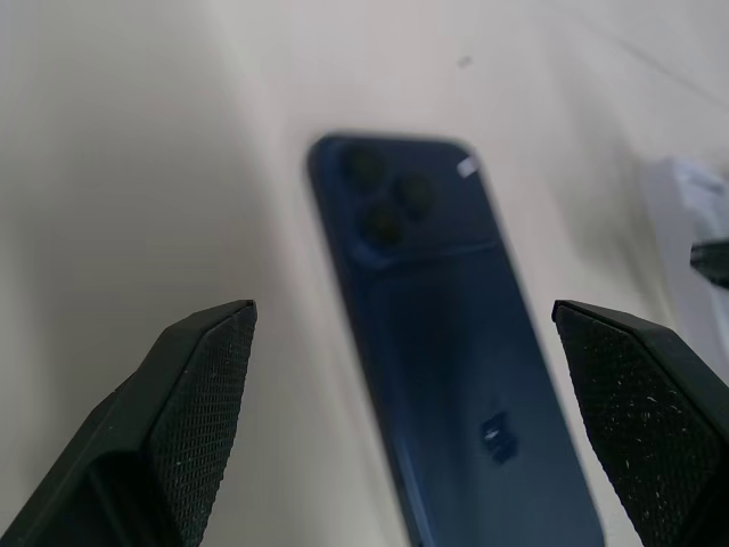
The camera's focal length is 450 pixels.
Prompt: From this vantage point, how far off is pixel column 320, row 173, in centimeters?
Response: 13.6 cm

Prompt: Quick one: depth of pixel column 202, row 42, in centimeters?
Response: 13.3 cm

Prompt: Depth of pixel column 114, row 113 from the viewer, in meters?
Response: 0.114 m

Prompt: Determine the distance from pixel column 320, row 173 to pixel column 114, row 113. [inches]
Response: 2.2 in

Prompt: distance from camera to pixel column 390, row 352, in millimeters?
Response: 128 mm

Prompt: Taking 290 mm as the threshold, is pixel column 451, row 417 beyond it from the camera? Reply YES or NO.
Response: NO

